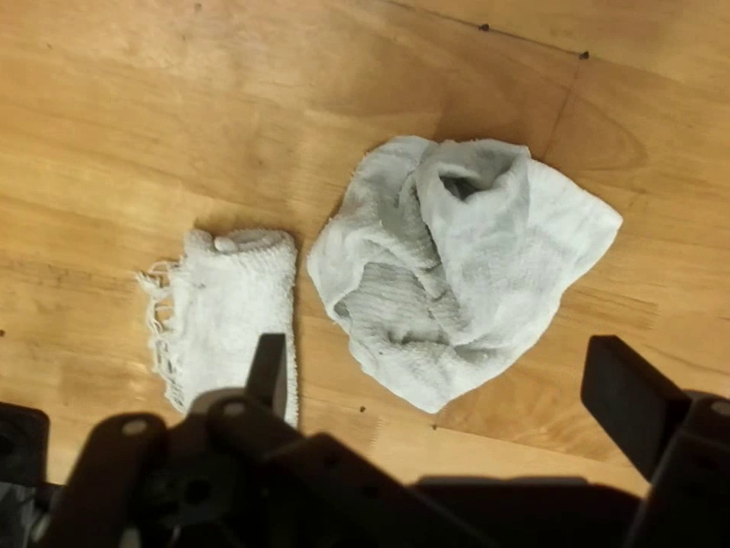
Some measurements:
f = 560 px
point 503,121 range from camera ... 0.376 m
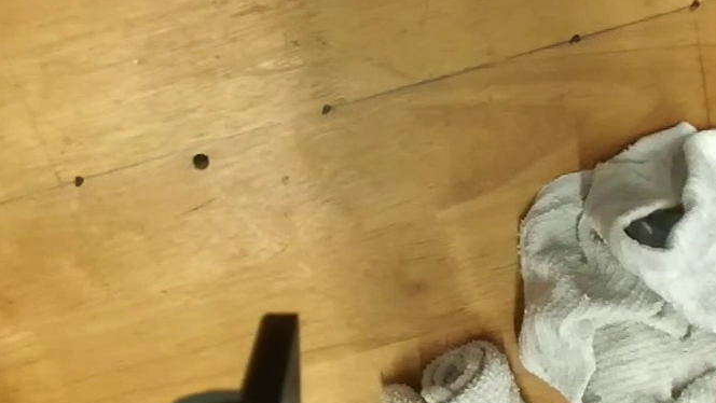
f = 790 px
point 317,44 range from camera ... 0.433 m
